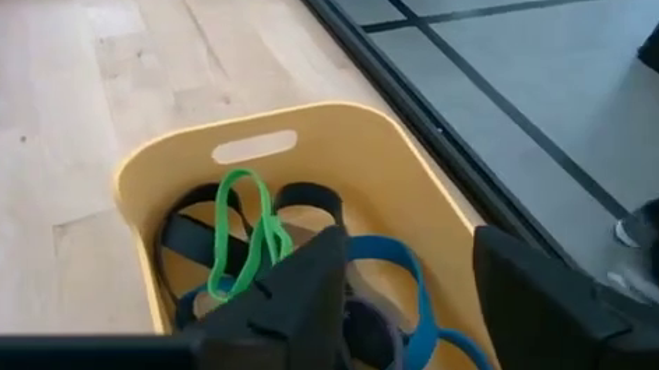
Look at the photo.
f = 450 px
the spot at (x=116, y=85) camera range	14 in
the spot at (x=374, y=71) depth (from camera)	15 in
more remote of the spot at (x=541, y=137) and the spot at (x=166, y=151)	the spot at (x=541, y=137)
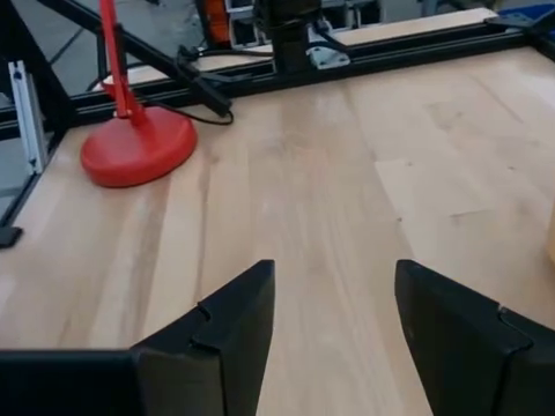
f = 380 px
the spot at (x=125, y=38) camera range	20 in
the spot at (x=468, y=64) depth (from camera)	21 in
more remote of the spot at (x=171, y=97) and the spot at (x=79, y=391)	the spot at (x=171, y=97)
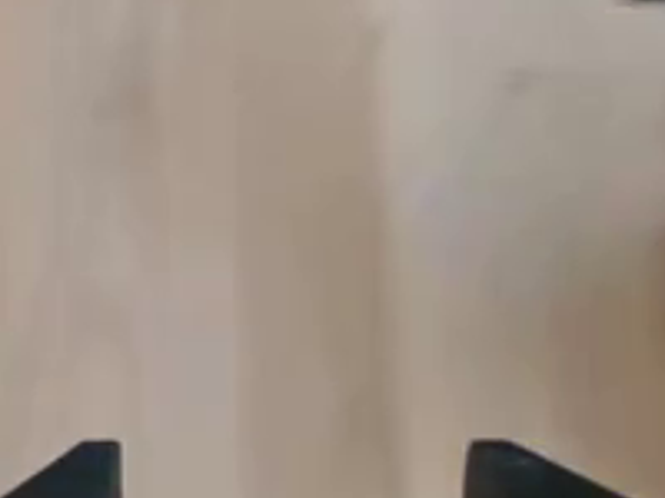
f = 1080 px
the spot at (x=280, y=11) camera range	15 in
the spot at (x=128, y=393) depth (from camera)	11 in
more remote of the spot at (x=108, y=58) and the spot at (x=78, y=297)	the spot at (x=108, y=58)
